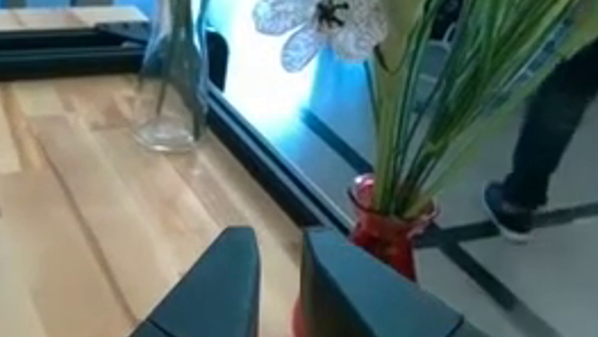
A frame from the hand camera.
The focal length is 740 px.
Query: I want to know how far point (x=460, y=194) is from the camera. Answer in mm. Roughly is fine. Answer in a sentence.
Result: The camera sees point (x=460, y=194) at a depth of 2332 mm.
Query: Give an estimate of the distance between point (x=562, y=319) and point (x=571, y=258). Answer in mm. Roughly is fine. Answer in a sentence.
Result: A string stretched from point (x=562, y=319) to point (x=571, y=258) would measure 294 mm.
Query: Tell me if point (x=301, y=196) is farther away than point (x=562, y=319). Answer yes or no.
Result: No.
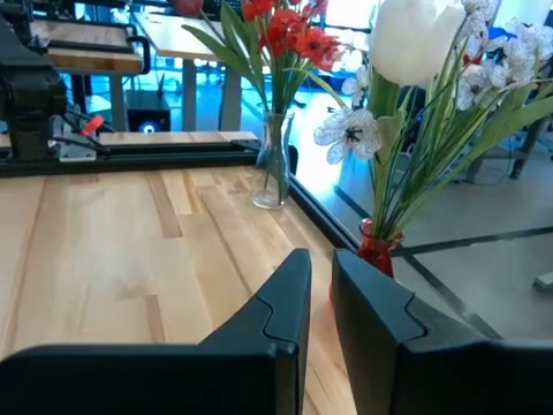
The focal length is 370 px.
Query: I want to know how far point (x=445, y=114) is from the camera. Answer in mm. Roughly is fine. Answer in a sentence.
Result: The camera sees point (x=445, y=114) at a depth of 304 mm.
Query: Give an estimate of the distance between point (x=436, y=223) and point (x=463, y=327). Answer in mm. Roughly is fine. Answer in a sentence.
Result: A string stretched from point (x=436, y=223) to point (x=463, y=327) would measure 2482 mm.
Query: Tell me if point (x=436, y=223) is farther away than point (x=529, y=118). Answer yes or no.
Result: Yes.
